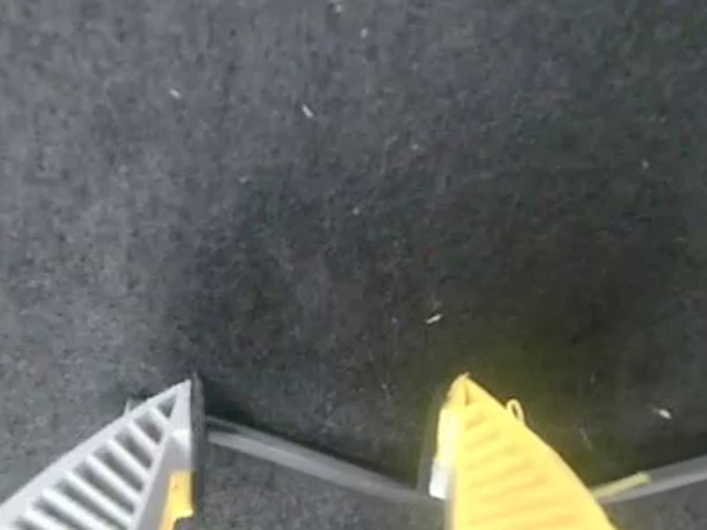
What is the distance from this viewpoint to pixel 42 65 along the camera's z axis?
10.8 cm

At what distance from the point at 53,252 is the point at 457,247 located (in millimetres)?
59

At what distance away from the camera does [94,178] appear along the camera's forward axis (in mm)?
114

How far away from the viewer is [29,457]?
12.9 centimetres

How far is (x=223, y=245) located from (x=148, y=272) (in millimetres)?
12

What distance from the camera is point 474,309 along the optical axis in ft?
0.41

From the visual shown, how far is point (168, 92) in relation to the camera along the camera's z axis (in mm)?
110

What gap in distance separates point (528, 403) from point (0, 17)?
94mm

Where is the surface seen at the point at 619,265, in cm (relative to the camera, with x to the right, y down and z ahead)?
(3.8, 0.0, 12.2)

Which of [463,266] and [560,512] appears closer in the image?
[560,512]

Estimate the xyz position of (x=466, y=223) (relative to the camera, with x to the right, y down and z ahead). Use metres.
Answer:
(0.016, -0.006, 0.119)

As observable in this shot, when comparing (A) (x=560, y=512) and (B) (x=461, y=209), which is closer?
(A) (x=560, y=512)

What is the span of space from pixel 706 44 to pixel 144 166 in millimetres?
76

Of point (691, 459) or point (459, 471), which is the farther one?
point (691, 459)

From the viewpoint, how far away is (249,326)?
0.12 metres

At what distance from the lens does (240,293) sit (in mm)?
121

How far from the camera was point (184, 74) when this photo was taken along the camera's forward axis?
10.9 centimetres
